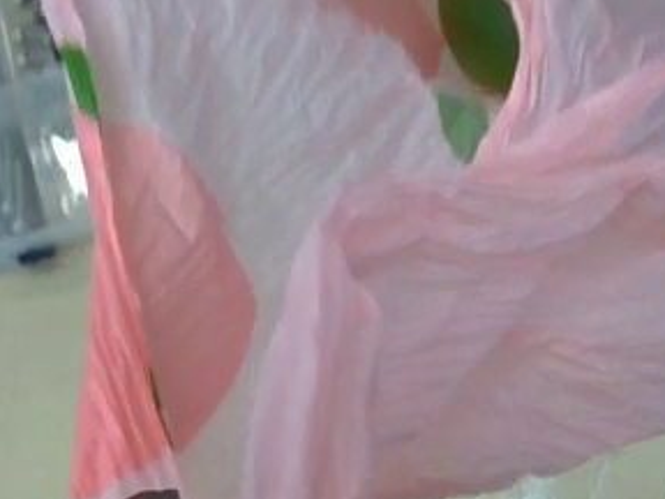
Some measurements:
### Who's farther from the camera here, the spot at pixel 222,250 or the spot at pixel 51,497?
The spot at pixel 51,497

### Who's farther from the camera here, the spot at pixel 142,188 or the spot at pixel 40,125?
The spot at pixel 40,125

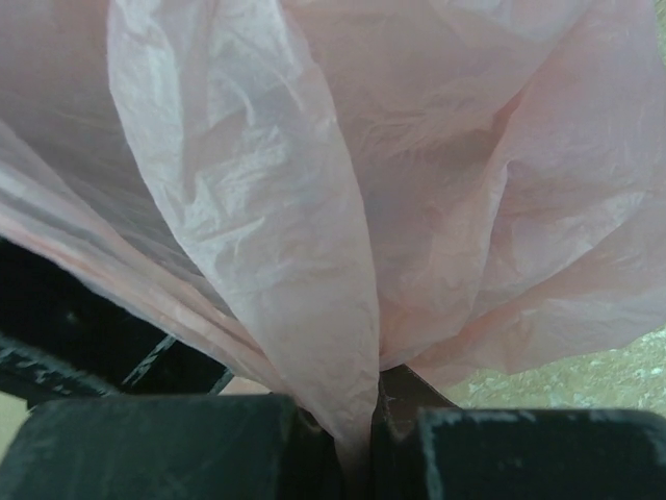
### Who's farther from the camera here, the spot at pixel 441,111 or the spot at pixel 307,454?
The spot at pixel 441,111

### Who's farther from the camera here, the spot at pixel 410,263 or the spot at pixel 472,94?
The spot at pixel 472,94

